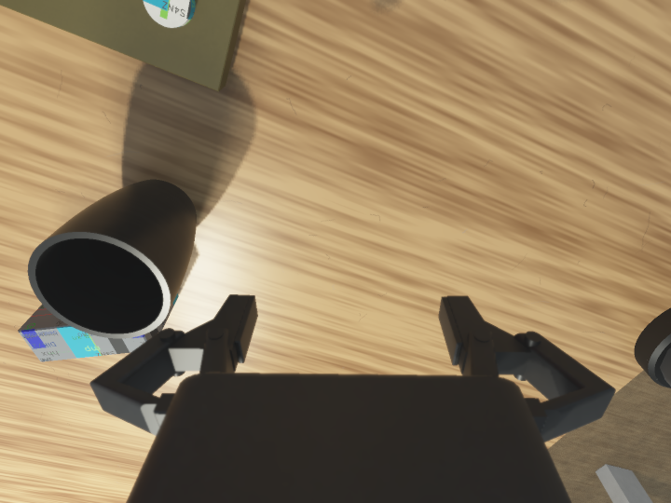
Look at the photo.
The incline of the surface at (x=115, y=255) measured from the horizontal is 82°.
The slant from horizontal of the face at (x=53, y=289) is 90°.
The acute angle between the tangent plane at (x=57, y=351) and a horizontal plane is 0°.
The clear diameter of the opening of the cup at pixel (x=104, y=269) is 5.6 cm.
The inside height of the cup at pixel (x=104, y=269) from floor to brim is 7.2 cm.
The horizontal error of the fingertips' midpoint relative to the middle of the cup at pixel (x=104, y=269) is 11.5 cm.
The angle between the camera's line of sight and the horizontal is 58°.
